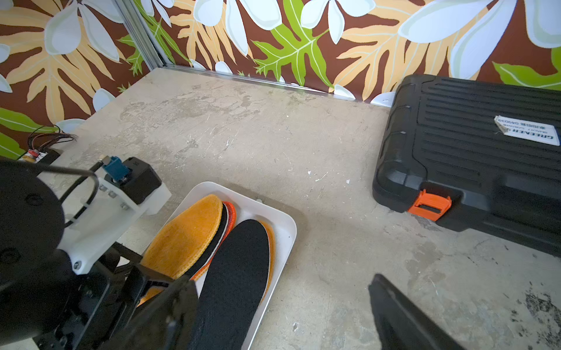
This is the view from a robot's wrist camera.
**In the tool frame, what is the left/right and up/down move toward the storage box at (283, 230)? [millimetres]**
4 mm right / 126 mm down

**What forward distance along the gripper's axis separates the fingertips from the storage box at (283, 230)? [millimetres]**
~180 mm

